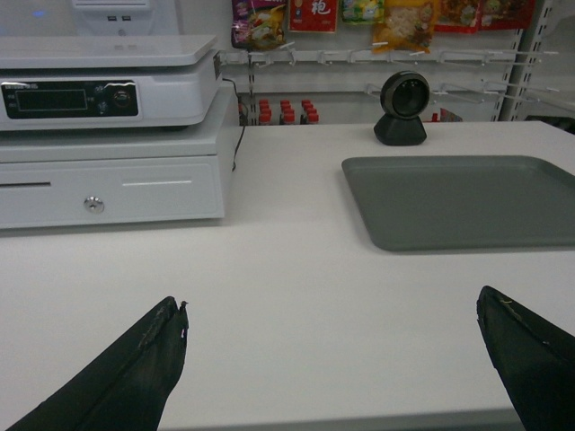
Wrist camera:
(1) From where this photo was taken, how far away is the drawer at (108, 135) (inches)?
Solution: 17
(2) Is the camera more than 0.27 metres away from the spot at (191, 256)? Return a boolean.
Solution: true
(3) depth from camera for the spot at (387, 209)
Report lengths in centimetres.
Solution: 49
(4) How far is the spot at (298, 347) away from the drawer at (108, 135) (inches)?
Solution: 13
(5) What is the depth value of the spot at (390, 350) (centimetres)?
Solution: 29
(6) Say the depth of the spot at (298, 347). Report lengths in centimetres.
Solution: 29
